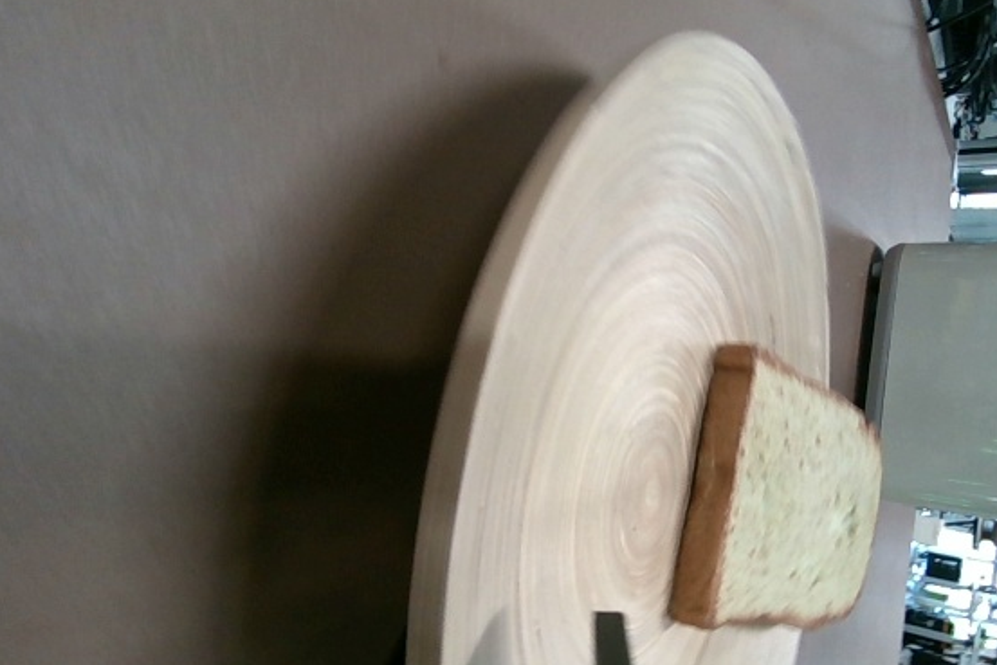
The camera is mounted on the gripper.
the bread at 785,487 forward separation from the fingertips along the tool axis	5.8 in.
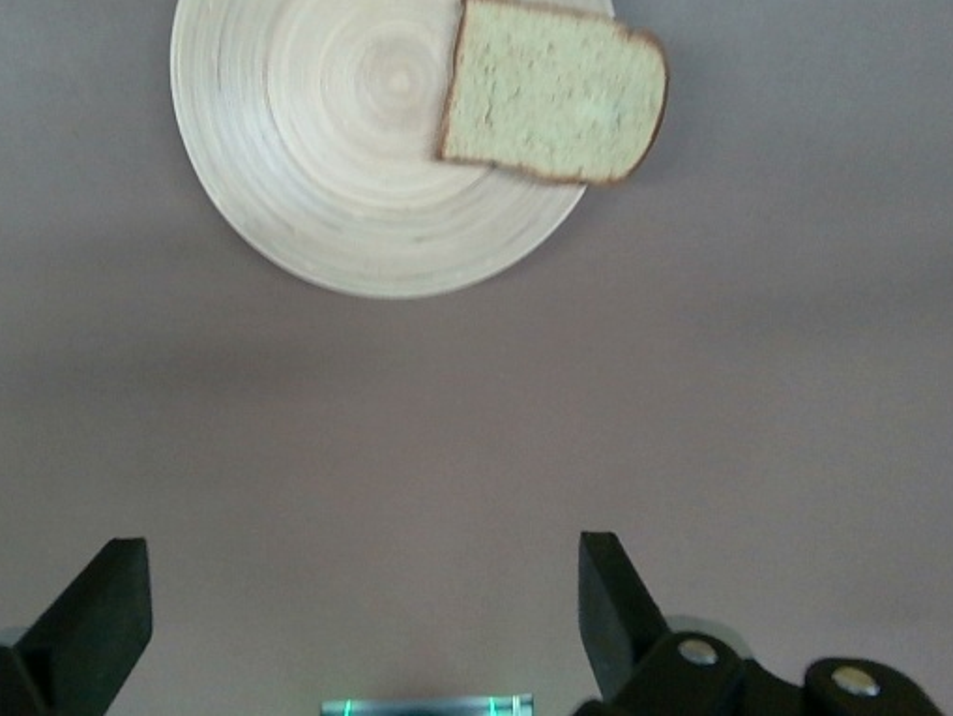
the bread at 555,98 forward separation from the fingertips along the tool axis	13.0 in.
